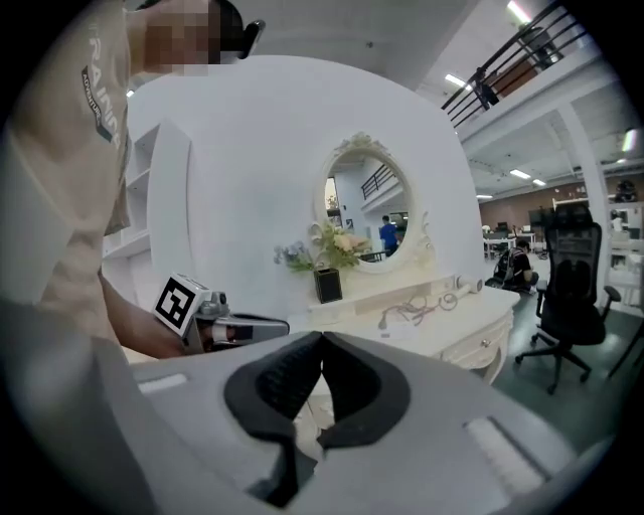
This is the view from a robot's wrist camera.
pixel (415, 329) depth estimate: 0.429 metres
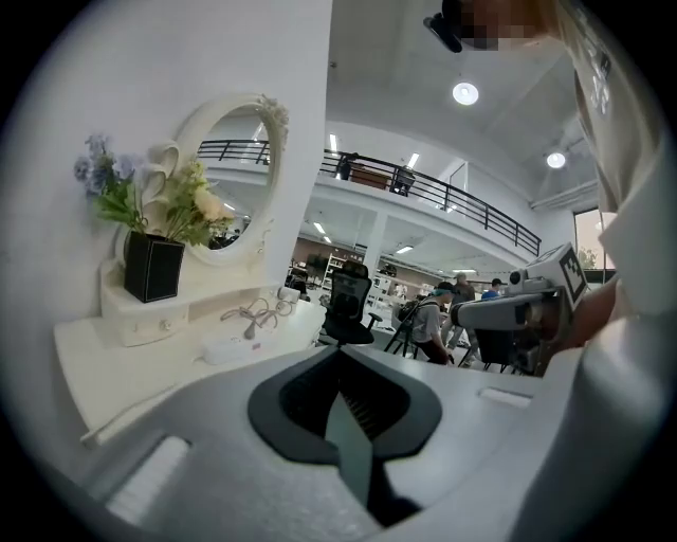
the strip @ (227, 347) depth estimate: 0.304 metres
